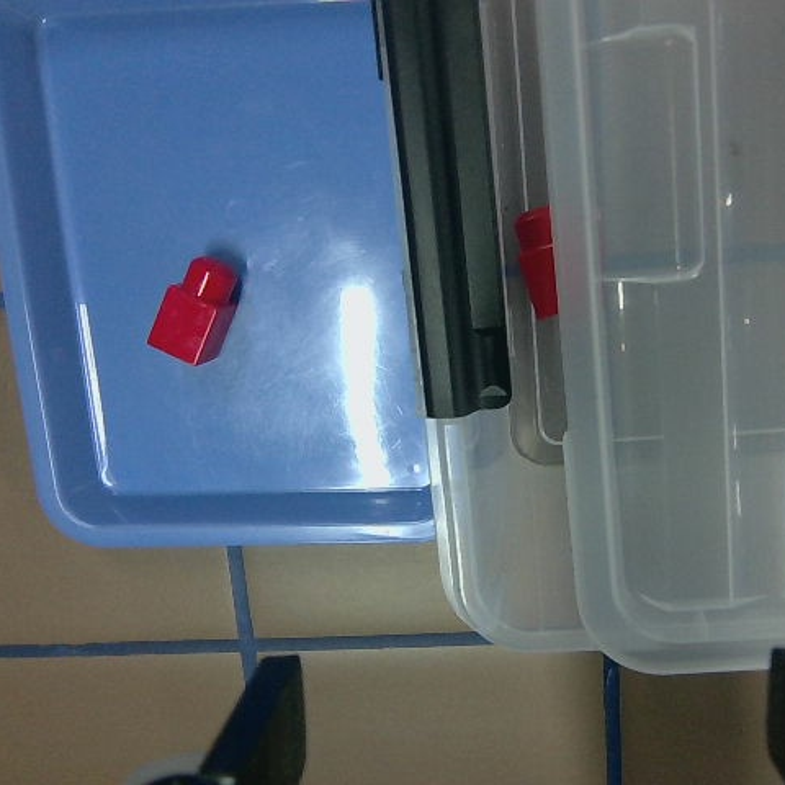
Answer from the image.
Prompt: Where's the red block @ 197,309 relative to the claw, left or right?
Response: For the red block @ 197,309, it's left.

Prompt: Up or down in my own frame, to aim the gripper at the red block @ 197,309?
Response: Move up.

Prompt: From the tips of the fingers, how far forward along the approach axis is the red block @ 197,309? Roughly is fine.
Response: Still 27 centimetres.

